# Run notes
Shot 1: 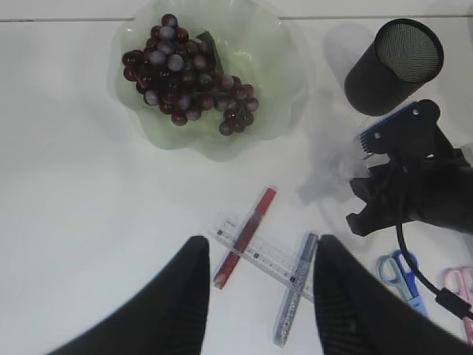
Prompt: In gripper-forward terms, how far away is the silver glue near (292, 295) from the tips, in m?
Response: 0.269 metres.

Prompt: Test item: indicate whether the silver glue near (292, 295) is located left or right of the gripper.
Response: Right, judging by the image.

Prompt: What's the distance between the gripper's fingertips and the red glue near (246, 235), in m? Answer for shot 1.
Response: Roughly 0.350 metres.

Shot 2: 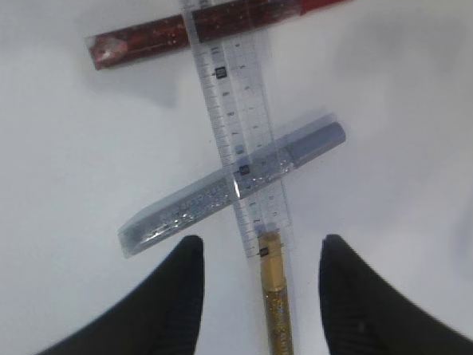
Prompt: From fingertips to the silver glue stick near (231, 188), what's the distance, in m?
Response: 0.088 metres from the fingertips.

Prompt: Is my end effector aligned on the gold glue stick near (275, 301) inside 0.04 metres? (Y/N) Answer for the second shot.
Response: N

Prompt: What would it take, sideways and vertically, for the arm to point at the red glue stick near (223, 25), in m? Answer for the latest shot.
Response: 0.017 metres left and 0.065 metres up should do it.

